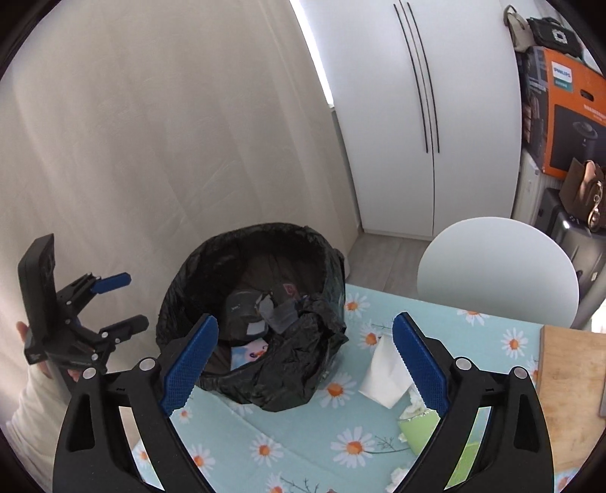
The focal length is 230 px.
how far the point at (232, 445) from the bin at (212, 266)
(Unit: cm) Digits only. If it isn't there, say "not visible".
30.3
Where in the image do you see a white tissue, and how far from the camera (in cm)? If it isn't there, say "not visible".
(383, 374), 25.7 cm
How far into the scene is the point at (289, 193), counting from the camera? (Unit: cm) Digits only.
87.3
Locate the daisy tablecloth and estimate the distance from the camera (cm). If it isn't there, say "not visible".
(303, 448), 24.4 cm
